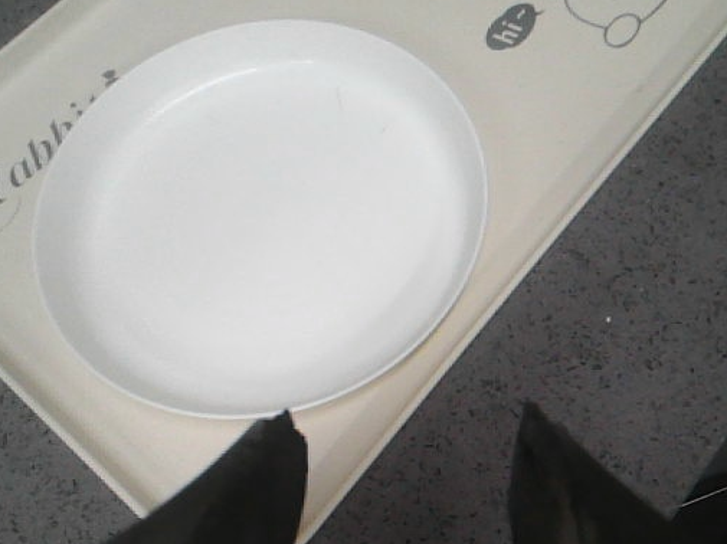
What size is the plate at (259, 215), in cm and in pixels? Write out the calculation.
Actual size: about 18.4 cm
Edges: (34, 265), (484, 172)
Apparent size = sqrt((484 - 34)^2 + (265 - 172)^2) = 460 px
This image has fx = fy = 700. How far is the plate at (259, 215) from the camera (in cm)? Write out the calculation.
Depth = focal length * actual size / apparent size = 700 * 18.4 / 460 = 28.0 cm
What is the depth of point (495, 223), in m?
0.29
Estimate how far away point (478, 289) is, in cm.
28.3
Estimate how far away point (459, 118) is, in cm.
30.1
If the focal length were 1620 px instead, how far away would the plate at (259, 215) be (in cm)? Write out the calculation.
Depth = focal length * actual size / apparent size = 1620 * 18.4 / 460 = 64.8 cm
